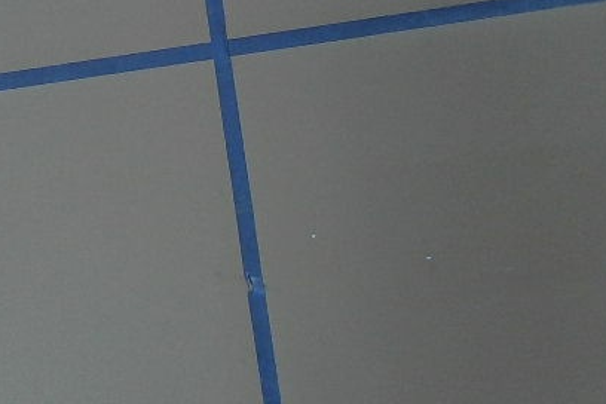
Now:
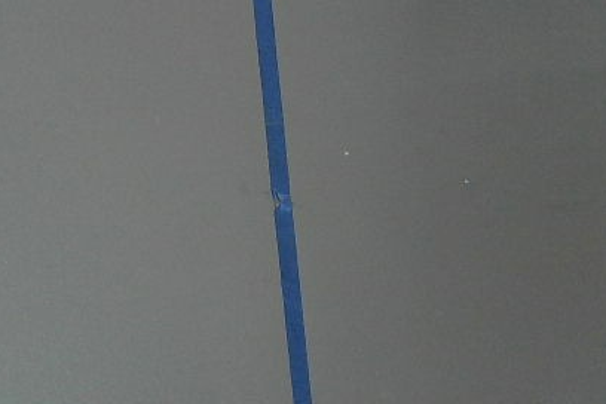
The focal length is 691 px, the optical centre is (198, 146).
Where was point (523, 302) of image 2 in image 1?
[489, 371]
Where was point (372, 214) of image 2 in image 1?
[340, 293]
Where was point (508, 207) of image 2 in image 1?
[470, 281]
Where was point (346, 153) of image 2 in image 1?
[313, 236]
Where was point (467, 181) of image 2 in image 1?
[429, 258]
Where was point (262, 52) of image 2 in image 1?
[229, 144]
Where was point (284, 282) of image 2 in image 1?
[260, 361]
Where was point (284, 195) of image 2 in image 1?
[256, 278]
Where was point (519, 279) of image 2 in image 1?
[484, 350]
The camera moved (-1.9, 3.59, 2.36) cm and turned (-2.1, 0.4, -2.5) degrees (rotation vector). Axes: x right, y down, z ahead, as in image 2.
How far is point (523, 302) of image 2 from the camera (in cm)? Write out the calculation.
In image 1: (489, 371)
Lens distortion: small
Without the rotation = (489, 371) rotated by (2.1, -0.4, 2.5) degrees = (471, 355)
Disparity in y = 355 - 302 = 53 px
Pixels from centre = 355 - 146 = 209 px
Depth = (focal length * move down - pixels from centre * move ahead) / disparity = (691 * 3.59 - 209 * 2.36) / 53 = (2480.69 - 493.24) / 53 = 1987.45 / 53 = 37.5 cm
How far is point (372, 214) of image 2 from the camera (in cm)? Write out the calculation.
In image 1: (340, 293)
Lens distortion: small
Without the rotation = (340, 293) rotated by (2.1, -0.4, 2.5) degrees = (328, 272)
Disparity in y = 272 - 214 = 58 px
Pixels from centre = 272 - 146 = 126 px
Depth = (focal length * move down - pixels from centre * move ahead) / disparity = (691 * 3.59 - 126 * 2.36) / 58 = (2480.69 - 297.36) / 58 = 2183.33 / 58 = 37.6 cm
